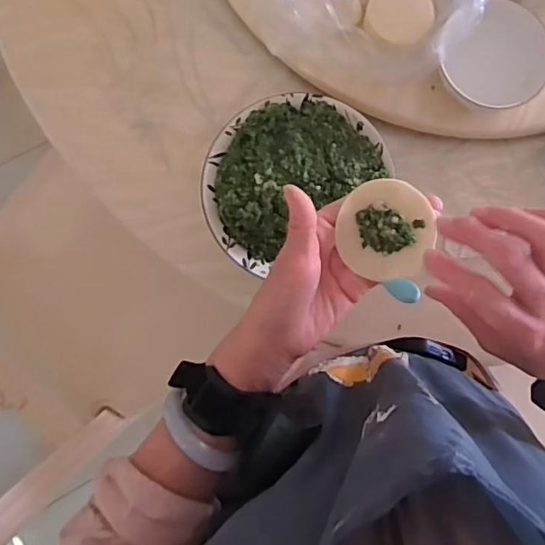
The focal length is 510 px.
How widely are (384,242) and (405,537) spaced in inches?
6.96

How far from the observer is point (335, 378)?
458mm

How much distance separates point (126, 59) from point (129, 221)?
0.660 feet

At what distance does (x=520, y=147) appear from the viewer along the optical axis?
0.591 meters

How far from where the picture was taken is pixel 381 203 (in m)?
0.365

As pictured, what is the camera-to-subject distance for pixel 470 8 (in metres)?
0.456

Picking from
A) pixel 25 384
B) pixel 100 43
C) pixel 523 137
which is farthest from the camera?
pixel 25 384

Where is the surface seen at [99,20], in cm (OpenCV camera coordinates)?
(-21.2, -31.8, 65.1)

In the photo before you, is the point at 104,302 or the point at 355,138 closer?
the point at 355,138

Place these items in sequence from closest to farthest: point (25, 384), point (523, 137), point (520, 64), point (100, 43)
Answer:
point (520, 64) → point (523, 137) → point (100, 43) → point (25, 384)

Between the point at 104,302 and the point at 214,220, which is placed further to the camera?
the point at 104,302

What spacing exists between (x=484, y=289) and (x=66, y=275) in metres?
0.830

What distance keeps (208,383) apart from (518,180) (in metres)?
0.450

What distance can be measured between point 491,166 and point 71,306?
0.737 m

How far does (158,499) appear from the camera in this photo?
0.382m

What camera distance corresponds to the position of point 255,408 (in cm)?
38.4

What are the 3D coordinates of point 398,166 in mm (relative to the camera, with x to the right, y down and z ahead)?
(162, -137, 631)

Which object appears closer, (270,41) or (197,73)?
(270,41)

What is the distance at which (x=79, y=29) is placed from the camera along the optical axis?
64.8 centimetres

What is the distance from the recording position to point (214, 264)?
0.632 m

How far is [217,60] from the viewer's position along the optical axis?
2.079 ft

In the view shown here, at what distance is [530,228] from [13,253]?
902 mm

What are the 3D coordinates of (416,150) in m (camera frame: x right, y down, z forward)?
(0.185, -0.158, 0.625)
